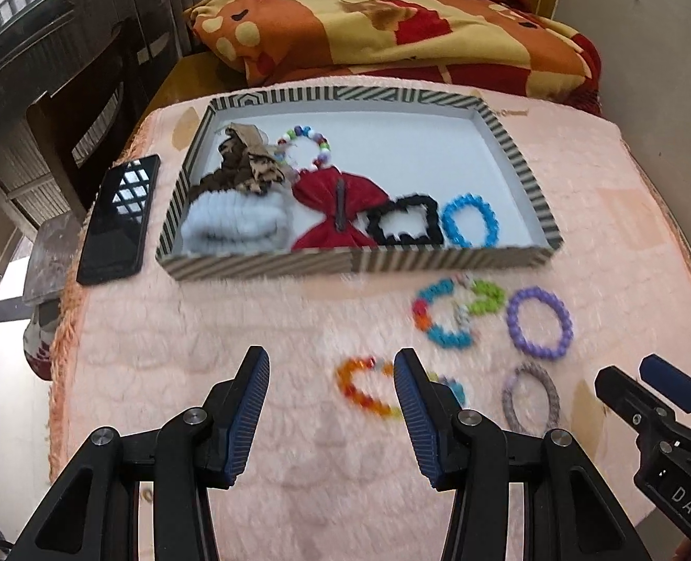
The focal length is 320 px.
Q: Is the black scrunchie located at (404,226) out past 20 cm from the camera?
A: yes
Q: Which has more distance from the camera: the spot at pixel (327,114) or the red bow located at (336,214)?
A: That would be the spot at pixel (327,114).
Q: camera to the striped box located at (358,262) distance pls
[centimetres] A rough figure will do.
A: It's 23 cm away.
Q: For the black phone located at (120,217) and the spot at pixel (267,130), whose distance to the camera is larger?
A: It's the spot at pixel (267,130).
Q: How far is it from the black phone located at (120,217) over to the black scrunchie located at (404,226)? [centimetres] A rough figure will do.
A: I get 27 cm.
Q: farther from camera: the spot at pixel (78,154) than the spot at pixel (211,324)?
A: yes
